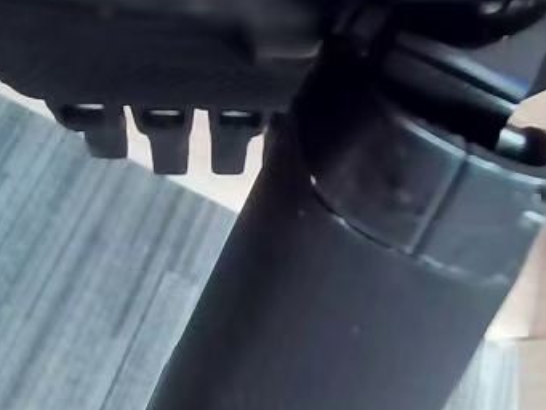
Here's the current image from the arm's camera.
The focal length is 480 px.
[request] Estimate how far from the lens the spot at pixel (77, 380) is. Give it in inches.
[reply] 20.9in
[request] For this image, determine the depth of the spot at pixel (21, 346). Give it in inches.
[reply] 20.5in
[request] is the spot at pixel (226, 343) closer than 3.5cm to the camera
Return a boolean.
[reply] False
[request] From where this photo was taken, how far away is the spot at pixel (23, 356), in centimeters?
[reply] 51.7cm
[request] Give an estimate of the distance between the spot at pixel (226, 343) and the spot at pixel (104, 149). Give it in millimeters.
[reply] 114mm
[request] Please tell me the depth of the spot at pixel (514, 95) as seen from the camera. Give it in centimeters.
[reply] 5.7cm
